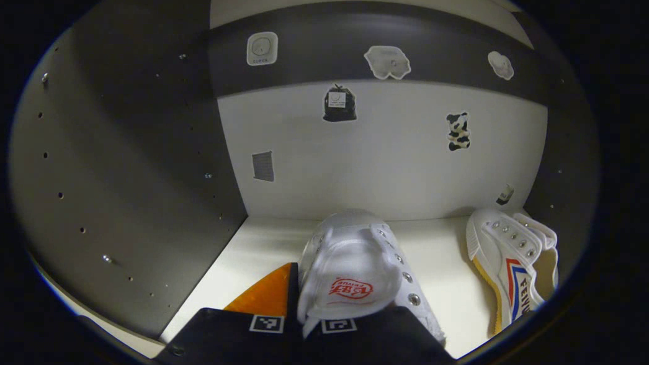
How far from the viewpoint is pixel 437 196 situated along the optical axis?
0.767 ft

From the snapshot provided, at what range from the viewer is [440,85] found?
159 mm

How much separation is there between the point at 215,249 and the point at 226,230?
35 mm

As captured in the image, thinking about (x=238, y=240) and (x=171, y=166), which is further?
(x=238, y=240)

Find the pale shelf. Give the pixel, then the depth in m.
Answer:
(253, 242), 0.244 m

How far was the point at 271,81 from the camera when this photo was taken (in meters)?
0.176

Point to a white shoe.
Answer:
(352,267)

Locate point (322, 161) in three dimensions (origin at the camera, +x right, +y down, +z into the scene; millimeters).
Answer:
(-2, -27, 224)

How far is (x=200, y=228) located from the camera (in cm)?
18.6

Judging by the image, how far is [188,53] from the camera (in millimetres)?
130

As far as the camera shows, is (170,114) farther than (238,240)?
No

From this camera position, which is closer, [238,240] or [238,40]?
[238,40]

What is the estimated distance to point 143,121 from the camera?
0.341 feet

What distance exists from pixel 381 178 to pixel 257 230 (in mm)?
186

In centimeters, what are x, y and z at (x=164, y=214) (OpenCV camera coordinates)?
(-14.3, 3.7, 13.4)

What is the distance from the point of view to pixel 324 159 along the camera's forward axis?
0.223 metres

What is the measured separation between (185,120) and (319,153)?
0.497 feet

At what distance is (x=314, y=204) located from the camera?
10.28 inches

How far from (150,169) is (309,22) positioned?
0.218 metres
